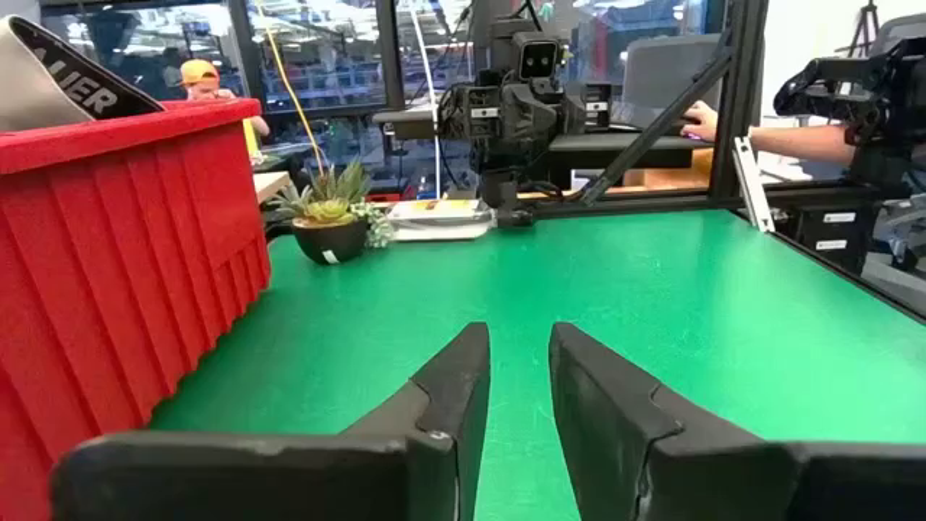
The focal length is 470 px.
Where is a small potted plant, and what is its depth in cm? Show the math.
Pixel: (339, 225)
Endpoints: (312, 175), (350, 259)
Apparent size = √((350 - 312)² + (259 - 175)²) = 92 px
Actual size ≈ 12.7 cm
Depth = focal length · actual size / apparent size = 470 · 12.7 / 92 = 64.9 cm
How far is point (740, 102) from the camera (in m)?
0.68
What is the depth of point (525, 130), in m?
0.55
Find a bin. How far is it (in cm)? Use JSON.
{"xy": [136, 267], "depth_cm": 32.1}
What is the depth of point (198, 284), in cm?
40.2
